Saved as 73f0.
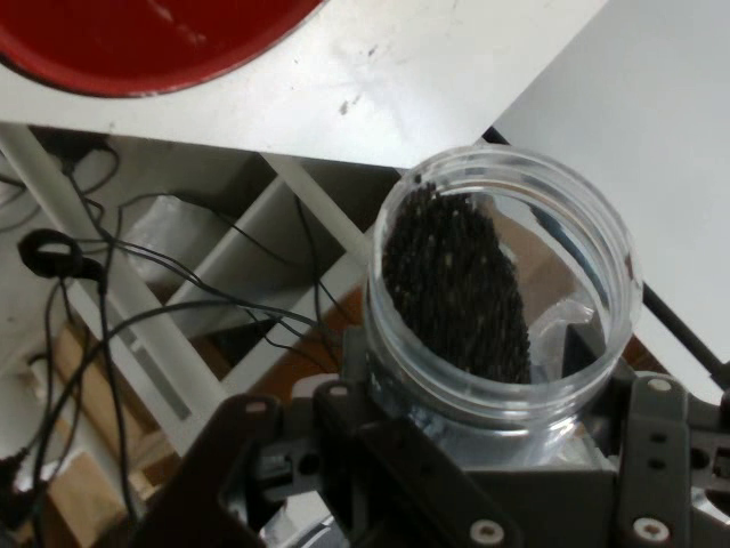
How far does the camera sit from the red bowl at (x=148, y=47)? 0.227 m
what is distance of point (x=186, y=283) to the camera 1.332 m
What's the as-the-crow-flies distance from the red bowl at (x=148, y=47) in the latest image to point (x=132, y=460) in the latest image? 1.700 m
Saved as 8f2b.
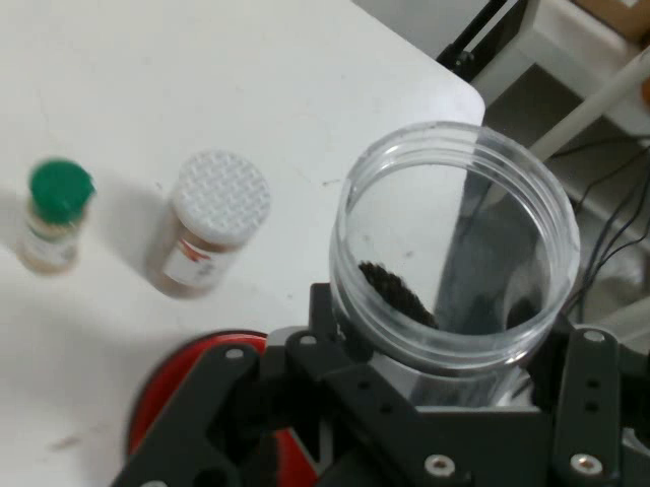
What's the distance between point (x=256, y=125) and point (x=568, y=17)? 0.806 m
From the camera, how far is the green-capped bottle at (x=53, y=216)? 0.376 m
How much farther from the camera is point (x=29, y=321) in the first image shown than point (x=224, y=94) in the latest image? 0.909 m
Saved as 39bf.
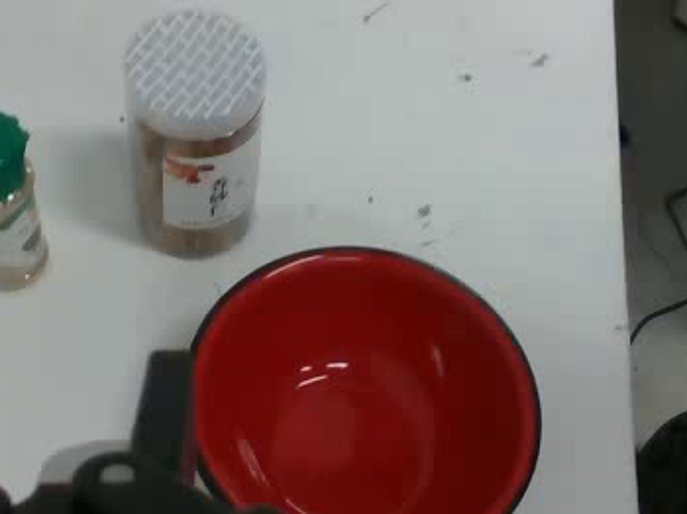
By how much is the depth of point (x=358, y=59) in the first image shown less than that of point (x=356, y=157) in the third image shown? 0.228 m
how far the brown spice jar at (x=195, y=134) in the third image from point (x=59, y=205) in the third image 0.129 m
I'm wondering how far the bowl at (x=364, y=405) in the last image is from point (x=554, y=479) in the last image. 0.094 m
